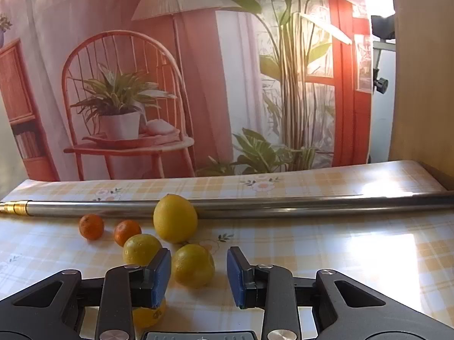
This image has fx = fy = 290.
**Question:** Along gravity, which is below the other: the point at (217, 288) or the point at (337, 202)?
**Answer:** The point at (217, 288)

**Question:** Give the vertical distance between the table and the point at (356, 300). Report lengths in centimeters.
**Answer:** 16.0 centimeters

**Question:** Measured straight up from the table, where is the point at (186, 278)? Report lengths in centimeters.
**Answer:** 2.0 centimeters

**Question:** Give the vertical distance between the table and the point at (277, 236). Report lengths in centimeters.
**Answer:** 0.0 centimeters

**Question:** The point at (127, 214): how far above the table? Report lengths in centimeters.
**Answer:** 1.5 centimeters

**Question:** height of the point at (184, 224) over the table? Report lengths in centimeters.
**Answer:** 3.2 centimeters

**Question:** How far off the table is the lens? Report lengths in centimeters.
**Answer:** 23.2 centimeters

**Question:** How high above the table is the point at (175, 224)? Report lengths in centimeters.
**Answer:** 3.5 centimeters

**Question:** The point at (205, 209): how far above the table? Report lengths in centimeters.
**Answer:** 2.1 centimeters

